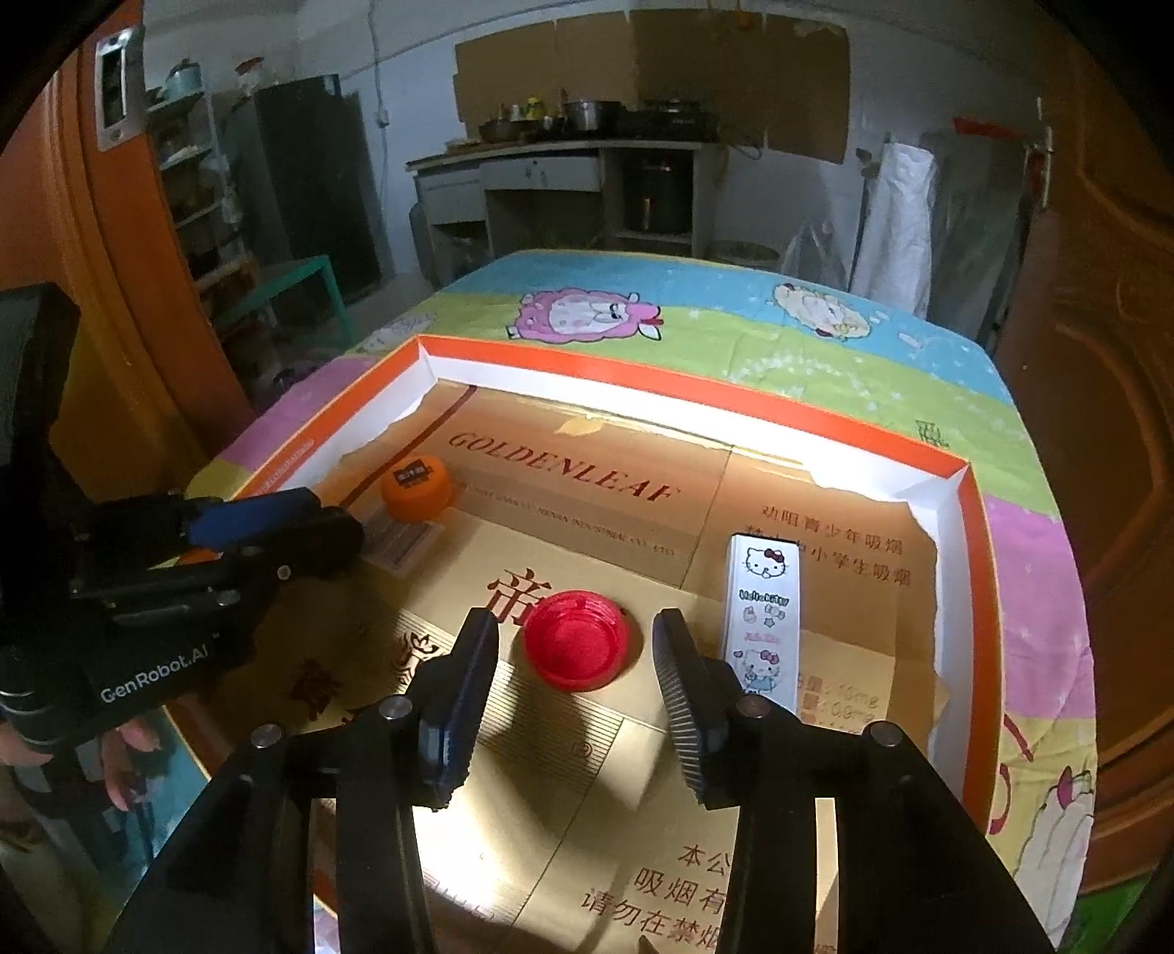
The real width of the red cap at [577, 634] is roughly 3.1 cm.
Between the orange cap at [417, 488] and the white Hello Kitty box at [760, 643], the one lying at greater depth is the orange cap.
The red cap at [577, 634] sits 13.3 cm from the camera.
